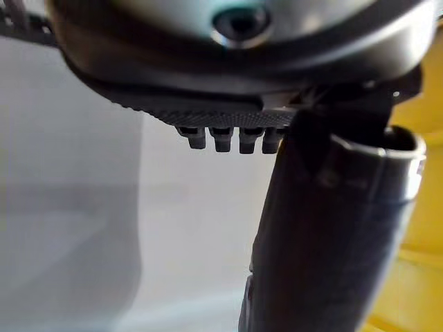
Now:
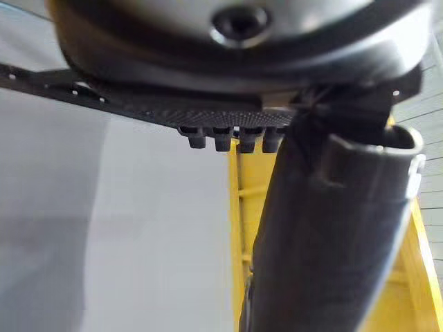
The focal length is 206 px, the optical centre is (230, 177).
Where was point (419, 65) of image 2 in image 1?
on the gripper
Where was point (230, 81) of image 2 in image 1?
on the gripper
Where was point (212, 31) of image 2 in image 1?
moved
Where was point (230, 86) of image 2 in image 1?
on the gripper
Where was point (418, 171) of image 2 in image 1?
on the gripper
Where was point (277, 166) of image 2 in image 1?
on the gripper
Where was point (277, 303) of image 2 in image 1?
on the gripper
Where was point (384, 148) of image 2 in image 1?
on the gripper
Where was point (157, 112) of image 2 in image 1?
on the gripper
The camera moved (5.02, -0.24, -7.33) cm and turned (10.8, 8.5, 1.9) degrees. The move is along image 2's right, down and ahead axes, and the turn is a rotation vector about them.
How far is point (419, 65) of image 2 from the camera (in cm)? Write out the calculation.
In image 1: it moves with the camera, so can't triangulate
Depth by eye: about 4.9 cm
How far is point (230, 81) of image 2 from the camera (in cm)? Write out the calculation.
In image 1: it moves with the camera, so can't triangulate
Depth by eye: about 4.8 cm
